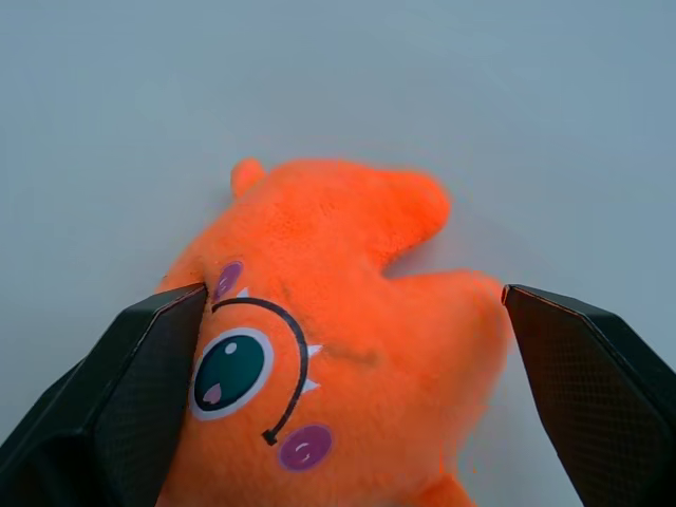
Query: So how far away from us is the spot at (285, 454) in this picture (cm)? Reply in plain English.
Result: The spot at (285, 454) has a depth from the camera of 7.6 cm.
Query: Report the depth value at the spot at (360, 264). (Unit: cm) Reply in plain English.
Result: Measured from the camera, the spot at (360, 264) is 10.0 cm away.
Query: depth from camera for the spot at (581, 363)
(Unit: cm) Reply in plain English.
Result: The camera sees the spot at (581, 363) at a depth of 7.2 cm.
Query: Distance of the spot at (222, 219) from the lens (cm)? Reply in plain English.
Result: Measured from the camera, the spot at (222, 219) is 10.8 cm away.
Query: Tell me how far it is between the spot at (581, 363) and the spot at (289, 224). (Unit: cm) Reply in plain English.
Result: The distance of the spot at (581, 363) from the spot at (289, 224) is about 6.5 cm.
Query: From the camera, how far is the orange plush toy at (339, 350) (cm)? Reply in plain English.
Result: The camera sees the orange plush toy at (339, 350) at a depth of 8.3 cm.
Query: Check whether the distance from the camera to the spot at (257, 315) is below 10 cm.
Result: yes
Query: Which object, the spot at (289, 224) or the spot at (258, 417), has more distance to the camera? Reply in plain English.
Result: Between the spot at (289, 224) and the spot at (258, 417), the object deeper in the scene is the spot at (289, 224).
